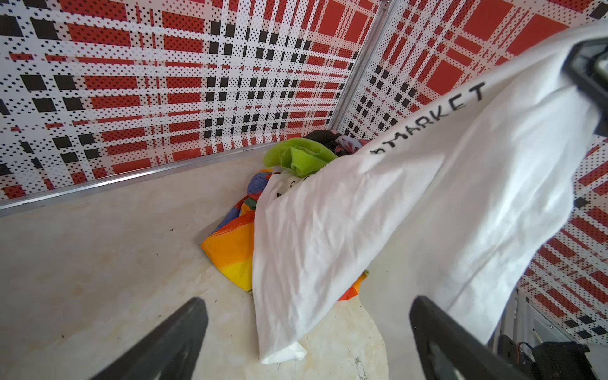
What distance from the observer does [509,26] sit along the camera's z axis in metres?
0.502

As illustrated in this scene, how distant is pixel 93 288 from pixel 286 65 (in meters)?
0.575

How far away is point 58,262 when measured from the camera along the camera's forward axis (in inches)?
12.38

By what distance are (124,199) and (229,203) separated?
188 millimetres

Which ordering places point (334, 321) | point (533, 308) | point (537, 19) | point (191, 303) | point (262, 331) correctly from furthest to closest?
point (533, 308), point (537, 19), point (334, 321), point (262, 331), point (191, 303)

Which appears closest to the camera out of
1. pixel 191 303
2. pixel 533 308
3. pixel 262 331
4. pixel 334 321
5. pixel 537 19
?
pixel 191 303

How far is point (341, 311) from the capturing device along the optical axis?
409 mm

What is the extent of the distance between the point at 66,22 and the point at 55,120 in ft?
0.481

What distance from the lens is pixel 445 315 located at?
77 mm

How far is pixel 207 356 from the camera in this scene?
0.990 ft

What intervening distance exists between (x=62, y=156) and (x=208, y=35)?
33.4 cm

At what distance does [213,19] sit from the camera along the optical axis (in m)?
0.393

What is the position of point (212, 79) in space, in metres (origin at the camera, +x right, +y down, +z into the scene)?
(-0.210, -0.223, 0.470)

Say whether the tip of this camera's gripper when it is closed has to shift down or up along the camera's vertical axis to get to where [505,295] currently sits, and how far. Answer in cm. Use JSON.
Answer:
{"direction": "down", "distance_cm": 2.0}

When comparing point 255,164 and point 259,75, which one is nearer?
point 259,75

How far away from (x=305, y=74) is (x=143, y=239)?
55.6 centimetres

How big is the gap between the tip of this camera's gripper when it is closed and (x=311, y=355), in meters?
0.324

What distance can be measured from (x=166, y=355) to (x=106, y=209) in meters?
0.443

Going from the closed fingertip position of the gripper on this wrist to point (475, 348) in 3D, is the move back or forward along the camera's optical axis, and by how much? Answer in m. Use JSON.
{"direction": "back", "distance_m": 0.031}

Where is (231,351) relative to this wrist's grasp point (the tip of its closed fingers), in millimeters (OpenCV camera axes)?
(-112, 176, 220)

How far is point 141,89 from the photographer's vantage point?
39.2cm

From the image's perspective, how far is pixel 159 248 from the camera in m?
0.373

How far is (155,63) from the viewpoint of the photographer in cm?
38.0

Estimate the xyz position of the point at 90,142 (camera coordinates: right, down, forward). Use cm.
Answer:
(-40.6, -7.9, 39.6)

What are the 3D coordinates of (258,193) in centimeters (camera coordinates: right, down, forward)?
(-10.7, 1.2, 46.6)

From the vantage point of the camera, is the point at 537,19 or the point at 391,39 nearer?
the point at 537,19

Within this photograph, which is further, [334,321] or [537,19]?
[537,19]
